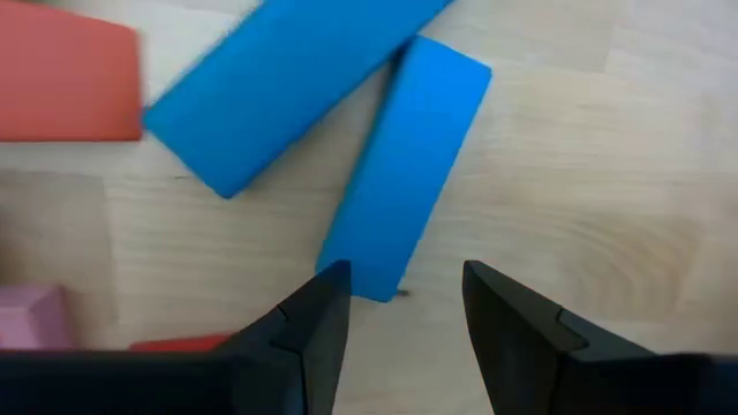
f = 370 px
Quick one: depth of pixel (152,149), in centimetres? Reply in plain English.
Its depth is about 10.6 cm.

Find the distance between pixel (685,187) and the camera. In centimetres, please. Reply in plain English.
14.6 cm or so.

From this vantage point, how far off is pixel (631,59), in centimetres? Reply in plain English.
Around 12.6 cm.

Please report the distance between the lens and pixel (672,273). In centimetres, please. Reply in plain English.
Roughly 15.8 cm.

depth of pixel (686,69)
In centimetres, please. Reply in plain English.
I'd say 13.2 cm.

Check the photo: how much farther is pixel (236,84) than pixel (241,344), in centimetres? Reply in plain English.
Looks like 3.2 cm.

